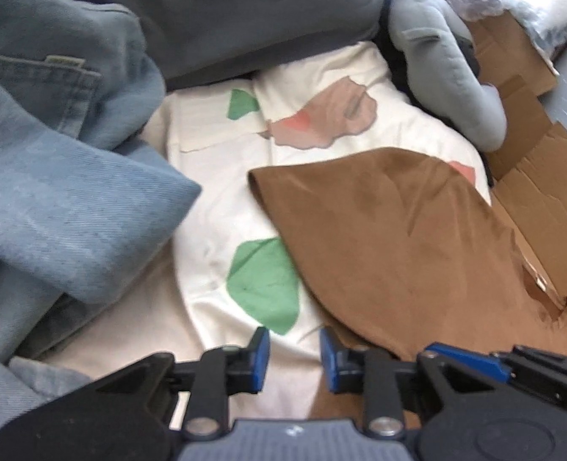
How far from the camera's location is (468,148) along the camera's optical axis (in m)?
0.353

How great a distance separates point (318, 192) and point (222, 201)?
0.075m

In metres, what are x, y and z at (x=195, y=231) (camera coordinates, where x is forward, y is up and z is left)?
(0.193, 0.000, 0.055)

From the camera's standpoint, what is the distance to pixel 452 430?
0.162 ft

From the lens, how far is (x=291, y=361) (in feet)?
0.563

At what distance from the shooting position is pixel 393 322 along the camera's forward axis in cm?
20.6

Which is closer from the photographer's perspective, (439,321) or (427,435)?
(427,435)

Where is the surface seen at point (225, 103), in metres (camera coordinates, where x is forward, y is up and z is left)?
(0.305, 0.133, 0.060)

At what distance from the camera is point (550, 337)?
0.279 meters

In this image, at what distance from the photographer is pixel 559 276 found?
424 mm

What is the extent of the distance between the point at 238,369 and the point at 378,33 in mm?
465

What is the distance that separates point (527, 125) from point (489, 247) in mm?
322

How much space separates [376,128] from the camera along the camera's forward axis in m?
0.316

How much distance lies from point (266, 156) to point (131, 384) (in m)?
0.224

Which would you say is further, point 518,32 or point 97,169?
point 518,32

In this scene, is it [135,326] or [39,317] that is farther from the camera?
[135,326]

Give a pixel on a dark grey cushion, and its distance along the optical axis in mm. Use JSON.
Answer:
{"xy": [234, 12], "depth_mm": 252}

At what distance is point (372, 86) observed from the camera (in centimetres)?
34.5
